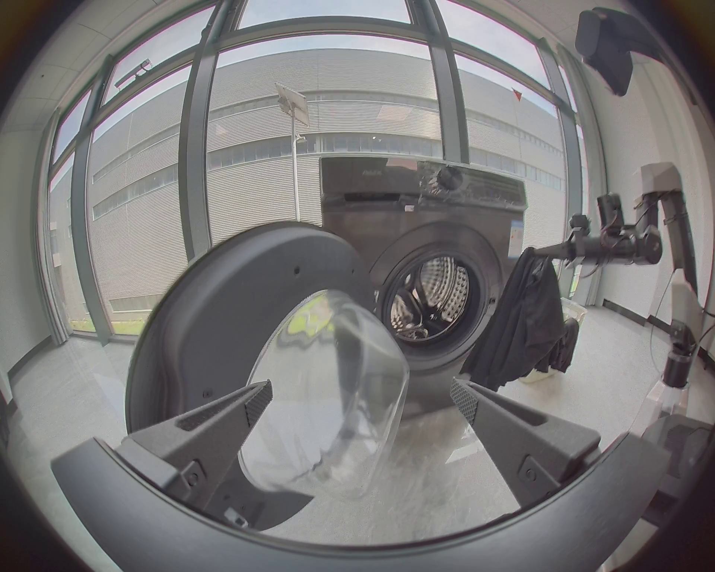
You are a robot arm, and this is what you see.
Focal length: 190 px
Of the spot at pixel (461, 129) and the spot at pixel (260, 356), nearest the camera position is the spot at pixel (260, 356).
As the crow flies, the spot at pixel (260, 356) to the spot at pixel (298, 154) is 108.9 centimetres.
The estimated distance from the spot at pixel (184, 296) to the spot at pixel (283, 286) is 8.4 centimetres.
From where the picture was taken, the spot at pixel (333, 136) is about 88.2 centimetres away.
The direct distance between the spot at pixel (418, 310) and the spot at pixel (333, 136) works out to 99.9 centimetres.
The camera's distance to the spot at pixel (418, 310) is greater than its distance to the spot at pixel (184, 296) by 72.8 centimetres.
